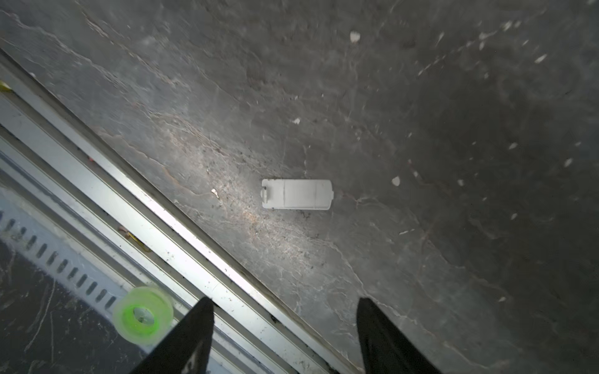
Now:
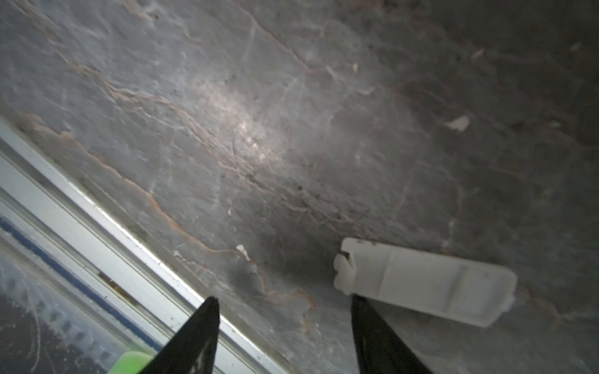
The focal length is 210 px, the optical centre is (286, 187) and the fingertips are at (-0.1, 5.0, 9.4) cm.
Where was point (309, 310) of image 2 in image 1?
[252, 224]
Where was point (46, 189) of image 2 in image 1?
[93, 170]
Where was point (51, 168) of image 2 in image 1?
[101, 156]
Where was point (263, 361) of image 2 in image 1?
[228, 272]
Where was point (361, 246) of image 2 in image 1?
[270, 181]
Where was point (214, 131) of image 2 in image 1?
[200, 129]
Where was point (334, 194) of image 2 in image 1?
[256, 154]
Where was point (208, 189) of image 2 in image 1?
[196, 158]
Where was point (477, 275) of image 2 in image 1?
[320, 186]
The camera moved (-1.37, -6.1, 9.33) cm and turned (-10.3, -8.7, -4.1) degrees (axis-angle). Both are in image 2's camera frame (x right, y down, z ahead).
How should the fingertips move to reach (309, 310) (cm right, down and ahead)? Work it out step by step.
Same point in image 1: (252, 224)
Lens distortion: small
Corrected for the turn = (252, 224) rotated by (10.3, 8.7, 4.1) degrees = (283, 184)
Parallax in y = 184 - 310 = -126 px
Pixels from centre = 184 - 187 = -3 px
Depth = (focal length · move down - pixels from centre · move ahead) / parallax = (210 · (-6.1) - (-3) · 9.33) / (-126) = (-1281 - (-27.99)) / (-126) = -1253.01 / (-126) = 9.9 cm
Right of the camera ≈ 1.1 cm
Down from the camera ≈ 5.4 cm
Offset = (right, down, depth) - fingertips = (1.1, 5.4, 9.9) - (-0.1, 5.0, 9.4) = (1.2, 0.4, 0.5) cm
Between the fingers? yes
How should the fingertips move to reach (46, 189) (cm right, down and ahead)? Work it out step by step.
Same point in image 1: (93, 170)
Lens distortion: small
Corrected for the turn = (93, 170) rotated by (10.3, 8.7, 4.1) degrees = (142, 123)
Parallax in x = 142 - 46 = 96 px
Pixels from centre = 142 - 286 = -144 px
Depth = (focal length · move right - pixels from centre · move ahead) / parallax = (210 · (-1.37) - (-144) · 9.33) / 96 = (-287.7 - (-1343.52)) / 96 = 1055.82 / 96 = 11.0 cm
Right of the camera = (x - centre x) · depth / focal length = (46 - 286) · 11.0 / 210 = -12.6 cm
Down from the camera = (y - centre y) · depth / focal length = (189 - 187) · 11.0 / 210 = 0.1 cm
Offset = (right, down, depth) - fingertips = (-12.6, 0.1, 11.0) - (-0.1, 5.0, 9.4) = (-12.5, -4.9, 1.6) cm
Between the fingers? no
